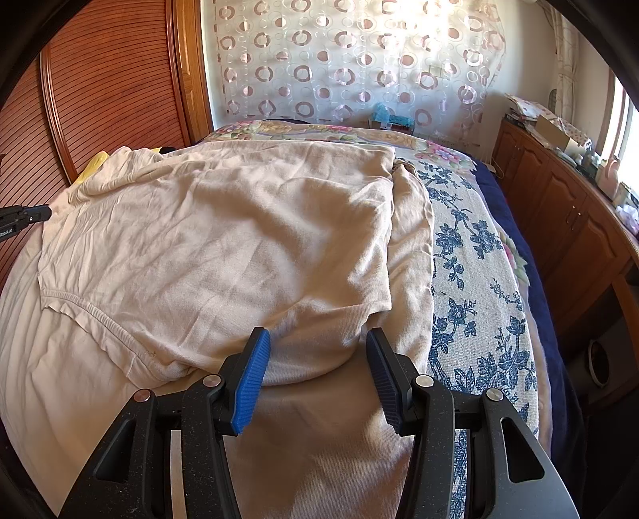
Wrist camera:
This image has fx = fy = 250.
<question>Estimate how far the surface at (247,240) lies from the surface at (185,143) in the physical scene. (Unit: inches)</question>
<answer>49.9 inches.</answer>
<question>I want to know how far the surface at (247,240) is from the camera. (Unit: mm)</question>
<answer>191 millimeters.</answer>
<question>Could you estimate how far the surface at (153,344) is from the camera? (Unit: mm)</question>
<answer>128 millimeters.</answer>
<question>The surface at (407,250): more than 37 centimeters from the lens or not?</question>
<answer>No.</answer>
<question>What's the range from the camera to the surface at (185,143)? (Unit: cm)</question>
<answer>104.6 centimeters.</answer>
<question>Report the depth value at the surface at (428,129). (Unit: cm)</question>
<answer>149.9 centimeters.</answer>
